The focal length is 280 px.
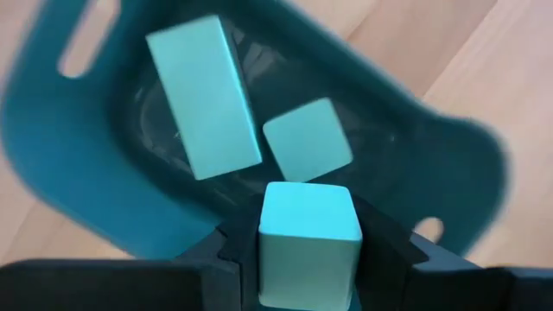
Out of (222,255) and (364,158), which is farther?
(364,158)

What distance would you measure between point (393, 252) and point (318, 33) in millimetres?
107

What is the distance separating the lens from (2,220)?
14.7cm

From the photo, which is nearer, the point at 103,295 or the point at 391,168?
the point at 103,295

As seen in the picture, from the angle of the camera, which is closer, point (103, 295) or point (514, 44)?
point (103, 295)

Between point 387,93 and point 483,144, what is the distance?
0.05 metres

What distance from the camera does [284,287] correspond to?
0.08 m

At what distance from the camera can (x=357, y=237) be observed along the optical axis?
0.257 ft

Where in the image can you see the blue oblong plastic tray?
(78,164)

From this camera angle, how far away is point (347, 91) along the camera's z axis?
0.14 metres

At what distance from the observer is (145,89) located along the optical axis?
0.14m

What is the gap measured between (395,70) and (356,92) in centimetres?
2.3

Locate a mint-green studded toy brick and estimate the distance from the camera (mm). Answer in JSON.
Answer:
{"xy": [309, 241], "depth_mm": 78}

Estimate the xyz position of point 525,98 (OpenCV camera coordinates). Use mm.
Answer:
(129, -32, 145)

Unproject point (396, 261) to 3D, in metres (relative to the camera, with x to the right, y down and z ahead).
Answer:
(0.027, 0.023, 0.063)

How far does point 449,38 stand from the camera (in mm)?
139

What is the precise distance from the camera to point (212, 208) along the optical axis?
0.14 m

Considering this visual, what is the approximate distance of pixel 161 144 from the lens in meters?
0.14

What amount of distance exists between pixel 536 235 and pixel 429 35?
132 mm
